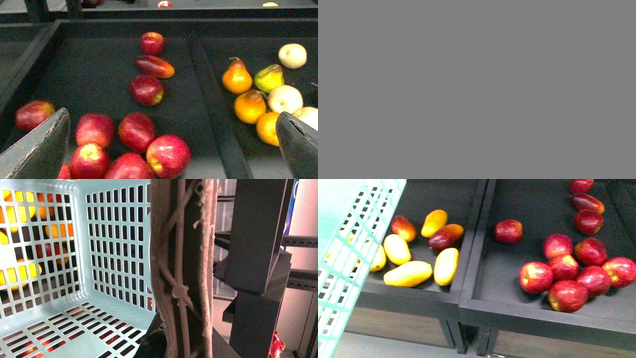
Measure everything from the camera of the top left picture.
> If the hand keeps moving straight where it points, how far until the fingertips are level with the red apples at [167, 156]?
Looking down the gripper's axis, the fingertips are behind the red apples at [167, 156] by 25.3 cm.
